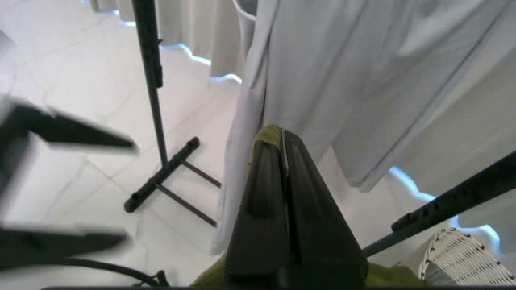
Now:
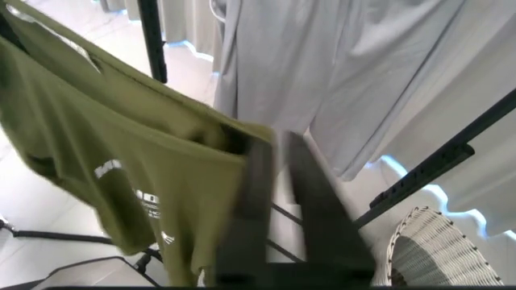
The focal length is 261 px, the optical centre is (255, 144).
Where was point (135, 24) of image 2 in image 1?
[127, 25]
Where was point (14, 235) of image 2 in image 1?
out of view
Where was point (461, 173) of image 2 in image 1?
hidden
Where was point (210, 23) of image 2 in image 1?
[208, 25]
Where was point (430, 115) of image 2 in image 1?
[444, 125]
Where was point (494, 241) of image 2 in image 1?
[509, 260]
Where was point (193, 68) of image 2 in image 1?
[189, 72]
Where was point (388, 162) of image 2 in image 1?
[394, 173]
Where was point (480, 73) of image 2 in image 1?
[501, 81]
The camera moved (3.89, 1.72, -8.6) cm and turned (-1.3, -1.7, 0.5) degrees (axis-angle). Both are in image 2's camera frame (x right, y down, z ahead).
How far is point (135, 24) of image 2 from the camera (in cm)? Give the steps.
In image 1: (127, 25)
Lens distortion: small
With the camera's turn undone = (127, 25) rotated by (1.3, 1.7, -0.5) degrees = (134, 21)
Parallax in y = 21 - 24 = -3 px, too small to triangulate
Depth: about 169.8 cm
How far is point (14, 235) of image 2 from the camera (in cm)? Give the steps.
In image 1: out of view, so can't triangulate
Depth: about 88.6 cm
